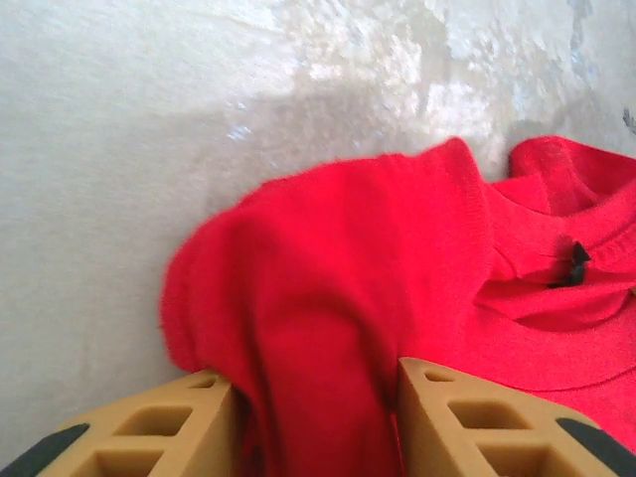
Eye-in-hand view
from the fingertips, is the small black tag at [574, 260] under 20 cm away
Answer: yes
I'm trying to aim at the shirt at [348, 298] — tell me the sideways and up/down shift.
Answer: right: 0.6 cm / up: 2.5 cm
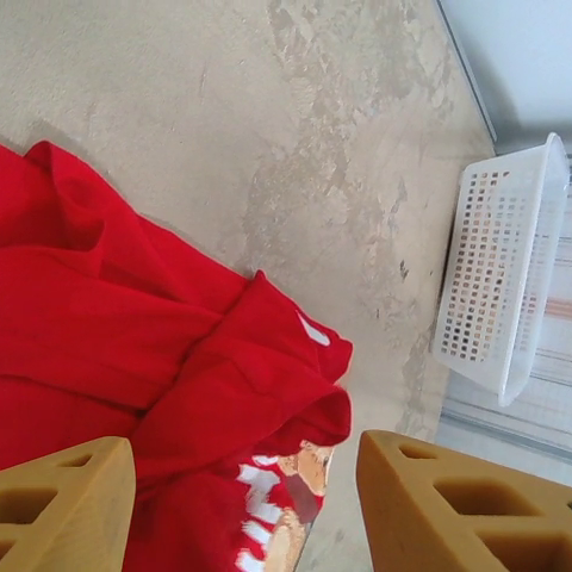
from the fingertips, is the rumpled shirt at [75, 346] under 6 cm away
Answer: no
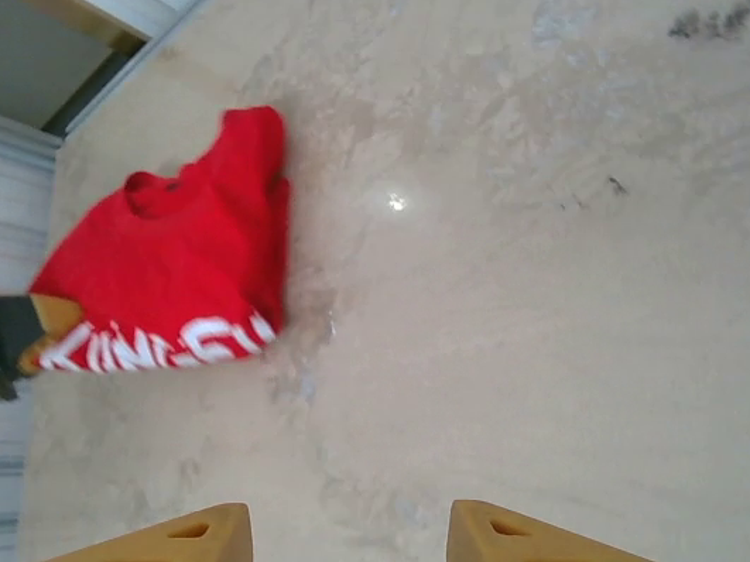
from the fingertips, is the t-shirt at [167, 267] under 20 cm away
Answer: no
